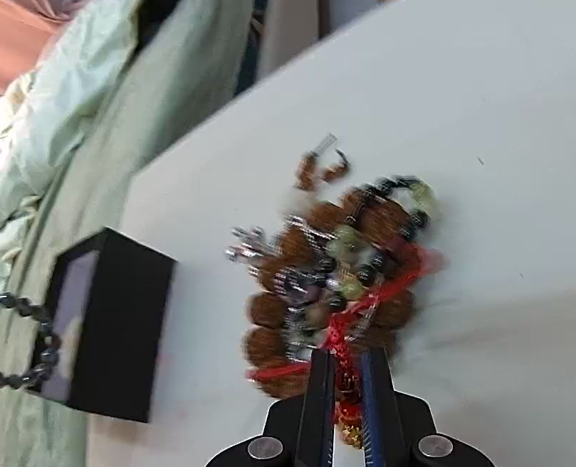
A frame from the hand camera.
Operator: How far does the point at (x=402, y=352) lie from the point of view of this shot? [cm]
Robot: The camera sees the point at (x=402, y=352) at a depth of 15.5 cm.
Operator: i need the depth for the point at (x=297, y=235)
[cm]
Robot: In camera coordinates, the point at (x=297, y=235) has a depth of 20.0 cm.
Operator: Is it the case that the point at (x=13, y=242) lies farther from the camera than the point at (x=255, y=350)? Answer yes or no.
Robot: yes
